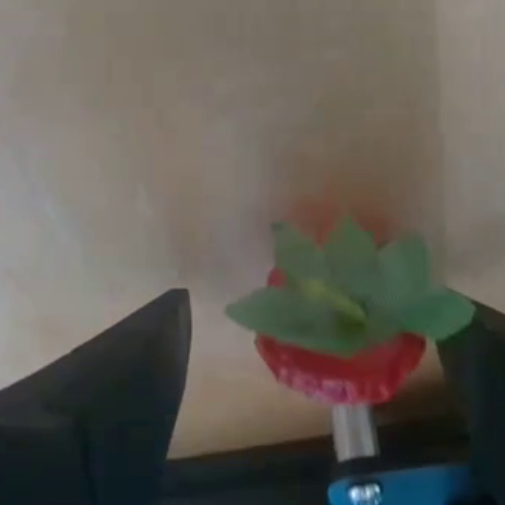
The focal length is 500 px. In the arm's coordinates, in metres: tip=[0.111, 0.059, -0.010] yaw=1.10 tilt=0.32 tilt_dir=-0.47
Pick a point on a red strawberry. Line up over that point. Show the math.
Red strawberry: pixel (337, 329)
Where the gripper would land: (322, 320)
Offset right in the image ≈ 0.001 m
Offset up in the image ≈ 0.011 m
Image right, in the arm's axes = (cos(yaw), sin(yaw)) = (cos(1.10), sin(1.10)) = (0.454, 0.891)
Image up, in the arm's axes = (-sin(yaw), cos(yaw)) = (-0.891, 0.454)
Move = offset right · image right + offset up · image up = 0.001 · (0.454, 0.891) + 0.011 · (-0.891, 0.454) = (-0.009, 0.006) m
New position = tip + move = (0.111, 0.059) + (-0.009, 0.006) = (0.102, 0.065) m
Length of the move = √((-0.009)² + 0.006²) = 0.011 m
Lined up to begin with (within 0.02 m)? 0.011 < 0.02, so yes
